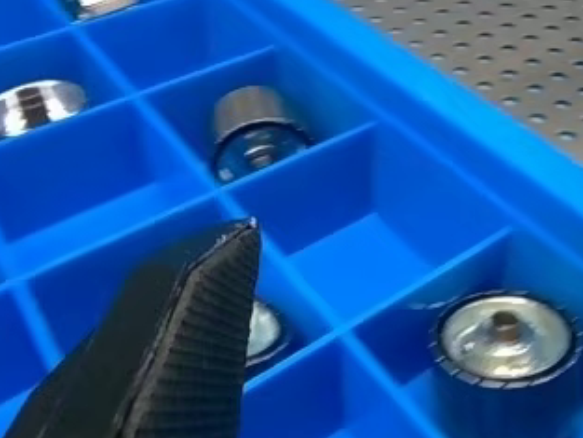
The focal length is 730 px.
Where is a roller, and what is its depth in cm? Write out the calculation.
Location: (503, 343)
Opposite edges: (434, 374), (580, 374)
Apparent span = 580 - 434 = 146 px
Real span ≈ 3.1 cm
Depth = focal length · real span / apparent span = 730 · 3.1 / 146 = 15.5 cm
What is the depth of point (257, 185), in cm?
20.0
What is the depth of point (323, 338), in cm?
15.4
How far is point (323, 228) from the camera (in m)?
0.224
